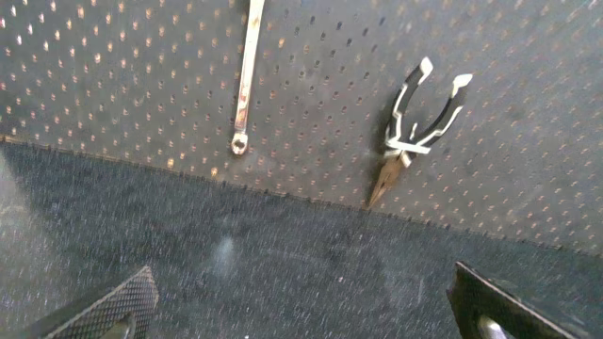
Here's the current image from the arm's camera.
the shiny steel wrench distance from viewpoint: 12 in
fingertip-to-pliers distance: 10 in
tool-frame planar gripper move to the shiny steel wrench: Left 2 in; up 2 in
